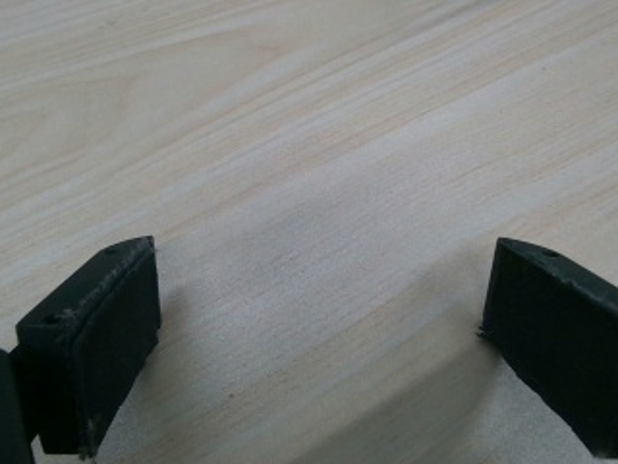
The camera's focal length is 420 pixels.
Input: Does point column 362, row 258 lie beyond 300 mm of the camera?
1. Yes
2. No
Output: 2
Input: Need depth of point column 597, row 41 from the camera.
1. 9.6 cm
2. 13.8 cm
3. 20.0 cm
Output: 3
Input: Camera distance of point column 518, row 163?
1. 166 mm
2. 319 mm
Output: 1
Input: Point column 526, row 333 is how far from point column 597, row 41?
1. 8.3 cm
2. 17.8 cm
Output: 2
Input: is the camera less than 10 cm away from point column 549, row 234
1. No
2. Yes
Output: 1
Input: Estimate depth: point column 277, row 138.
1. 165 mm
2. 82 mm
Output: 1
